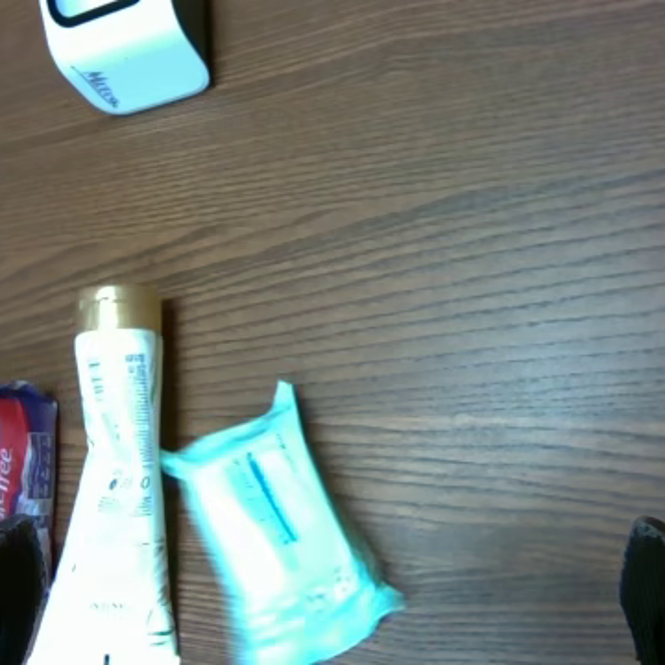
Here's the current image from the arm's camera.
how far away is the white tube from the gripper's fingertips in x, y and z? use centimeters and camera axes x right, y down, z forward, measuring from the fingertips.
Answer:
(-11.5, 11.9, 21.4)
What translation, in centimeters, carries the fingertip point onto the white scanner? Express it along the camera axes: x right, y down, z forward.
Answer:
(-12.0, -20.4, 25.8)
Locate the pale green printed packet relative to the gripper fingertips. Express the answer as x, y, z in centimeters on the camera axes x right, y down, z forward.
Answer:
(-0.8, 9.2, 18.7)
